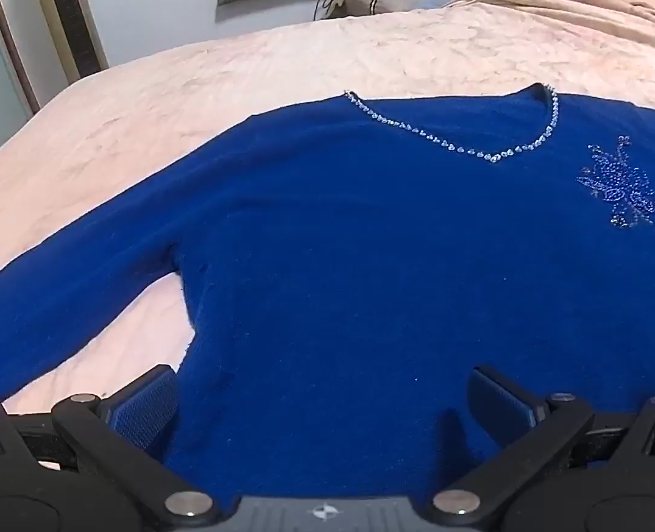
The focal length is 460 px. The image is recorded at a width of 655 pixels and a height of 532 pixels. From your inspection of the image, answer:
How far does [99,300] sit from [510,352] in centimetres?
20.9

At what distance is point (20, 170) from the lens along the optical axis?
1.381ft

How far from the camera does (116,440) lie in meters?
0.075

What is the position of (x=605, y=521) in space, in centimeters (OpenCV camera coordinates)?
(4.1, 3.8, 5.1)

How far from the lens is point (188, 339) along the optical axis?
8.39 inches

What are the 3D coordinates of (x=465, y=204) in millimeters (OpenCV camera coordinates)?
(78, -35, 251)

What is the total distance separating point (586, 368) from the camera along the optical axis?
0.530 ft

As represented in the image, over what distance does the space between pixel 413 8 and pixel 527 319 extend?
0.903 meters

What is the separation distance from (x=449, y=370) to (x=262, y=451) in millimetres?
79

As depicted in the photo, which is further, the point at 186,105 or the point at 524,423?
the point at 186,105

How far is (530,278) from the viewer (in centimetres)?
20.2

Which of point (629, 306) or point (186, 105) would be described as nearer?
point (629, 306)

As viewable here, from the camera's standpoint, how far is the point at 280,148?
32.4cm

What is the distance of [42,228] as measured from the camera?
12.40 inches

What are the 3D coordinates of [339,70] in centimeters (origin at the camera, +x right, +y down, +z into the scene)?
(1.3, -21.3, 46.9)

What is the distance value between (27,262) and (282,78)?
0.328 metres

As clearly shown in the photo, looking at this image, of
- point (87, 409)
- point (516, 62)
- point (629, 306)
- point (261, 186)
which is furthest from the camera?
point (516, 62)

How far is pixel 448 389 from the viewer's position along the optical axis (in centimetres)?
16.8

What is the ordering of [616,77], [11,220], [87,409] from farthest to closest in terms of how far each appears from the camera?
[616,77] → [11,220] → [87,409]

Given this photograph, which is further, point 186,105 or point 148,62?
point 148,62

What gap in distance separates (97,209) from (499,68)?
40.3cm

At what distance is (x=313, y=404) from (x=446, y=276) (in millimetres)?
88

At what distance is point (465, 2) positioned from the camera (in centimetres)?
66.9
